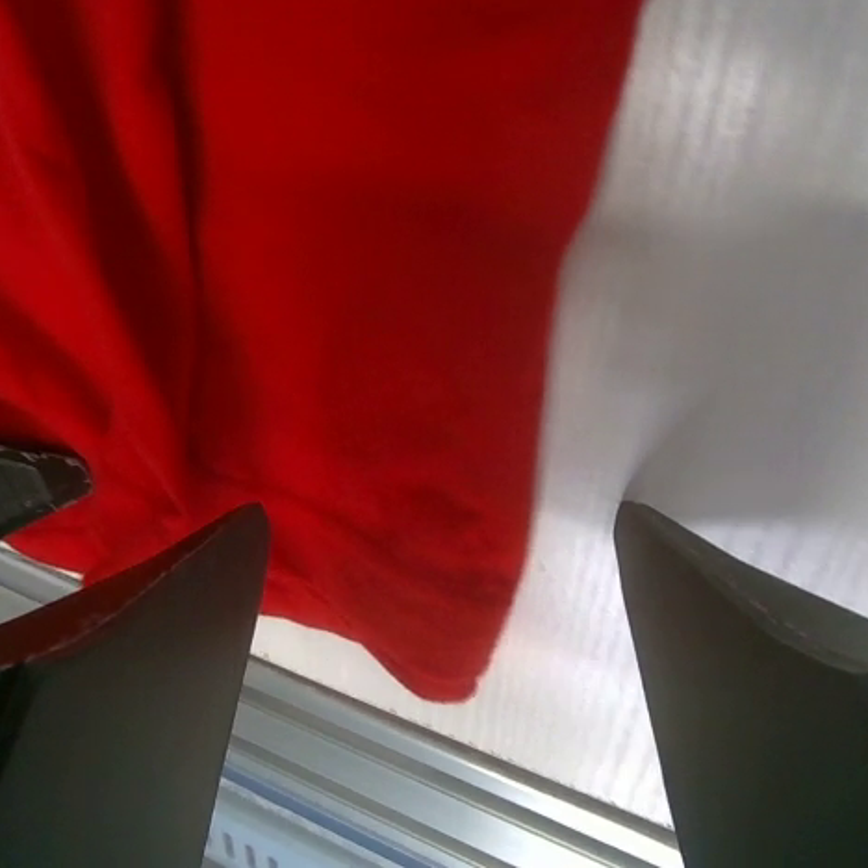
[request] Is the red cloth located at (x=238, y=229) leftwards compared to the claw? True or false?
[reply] True.
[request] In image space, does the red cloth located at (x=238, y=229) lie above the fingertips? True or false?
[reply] True.
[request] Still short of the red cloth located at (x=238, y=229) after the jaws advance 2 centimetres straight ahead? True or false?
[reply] True.
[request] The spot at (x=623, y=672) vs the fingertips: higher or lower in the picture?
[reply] Lower.
